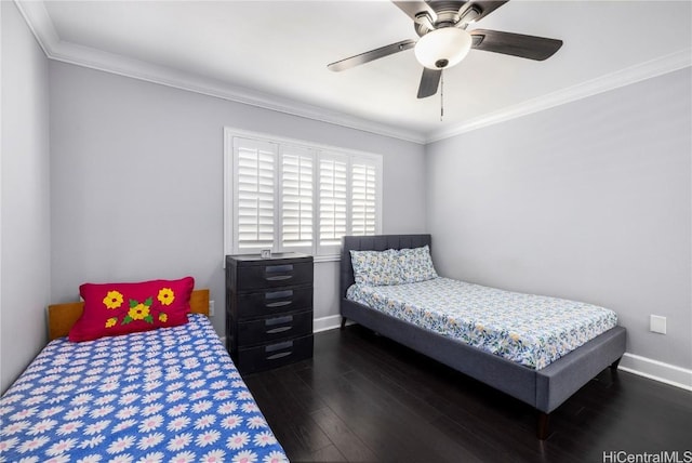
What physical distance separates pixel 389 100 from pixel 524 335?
2406 mm

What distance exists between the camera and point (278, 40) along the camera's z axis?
6.90 ft

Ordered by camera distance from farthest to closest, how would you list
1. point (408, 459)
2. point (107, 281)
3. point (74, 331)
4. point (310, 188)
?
point (310, 188) > point (107, 281) > point (74, 331) > point (408, 459)

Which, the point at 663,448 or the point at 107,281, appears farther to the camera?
the point at 107,281

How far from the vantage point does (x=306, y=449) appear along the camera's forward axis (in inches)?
65.1

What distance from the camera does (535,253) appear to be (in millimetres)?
3143

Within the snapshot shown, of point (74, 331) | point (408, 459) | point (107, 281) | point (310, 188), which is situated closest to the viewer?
point (408, 459)

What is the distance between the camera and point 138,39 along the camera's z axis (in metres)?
2.11

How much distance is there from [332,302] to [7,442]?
272 centimetres

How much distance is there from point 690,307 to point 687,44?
188 centimetres

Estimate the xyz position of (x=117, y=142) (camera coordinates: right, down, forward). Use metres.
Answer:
(-1.79, -0.70, 2.39)

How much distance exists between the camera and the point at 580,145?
2.81m

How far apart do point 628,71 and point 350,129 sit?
252 centimetres

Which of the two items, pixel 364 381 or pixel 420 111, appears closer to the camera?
pixel 364 381

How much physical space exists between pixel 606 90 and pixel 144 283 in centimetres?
407

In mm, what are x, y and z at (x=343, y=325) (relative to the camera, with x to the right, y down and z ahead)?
(-32, 1090, 3561)

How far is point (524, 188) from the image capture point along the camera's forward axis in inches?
127

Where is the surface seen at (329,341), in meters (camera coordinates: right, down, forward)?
(-0.17, 1.14, 3.18)

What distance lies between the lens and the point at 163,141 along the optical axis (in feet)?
8.41

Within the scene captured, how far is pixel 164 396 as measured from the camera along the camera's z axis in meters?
1.31

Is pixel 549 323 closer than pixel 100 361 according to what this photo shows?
No

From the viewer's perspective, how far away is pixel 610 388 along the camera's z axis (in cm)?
227

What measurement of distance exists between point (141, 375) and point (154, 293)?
0.85m
